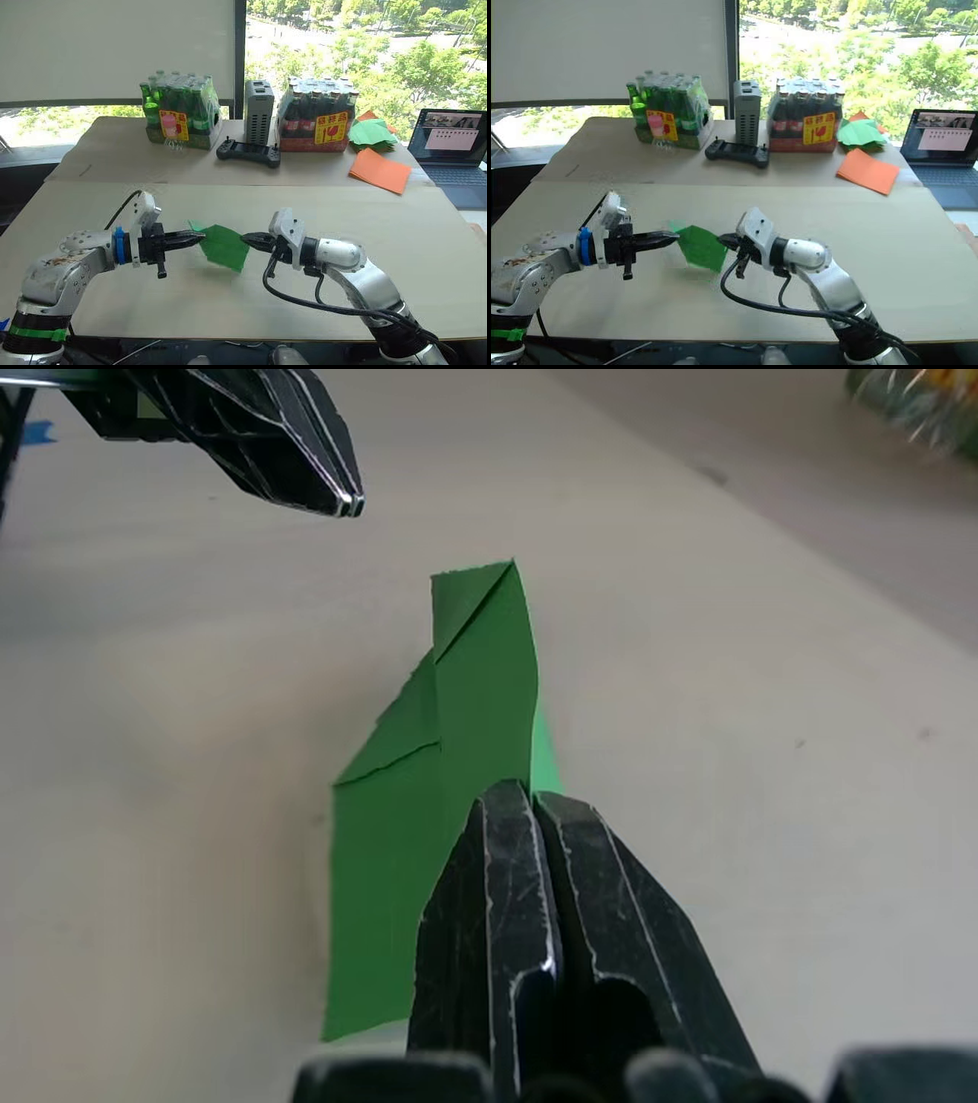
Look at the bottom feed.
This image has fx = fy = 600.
What's the depth to the spot at pixel (763,770), in mm? Format: JSON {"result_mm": 189}
So how far is the spot at pixel (763,770) from the spot at pixel (336,460), in mm? Format: JSON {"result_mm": 152}
How much farther from the camera is the spot at pixel (448,637) than the spot at pixel (449,985), in mm? Format: JSON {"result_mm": 85}
From this vantage point, how far off is the spot at pixel (133,399), in mm? Format: JSON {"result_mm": 153}
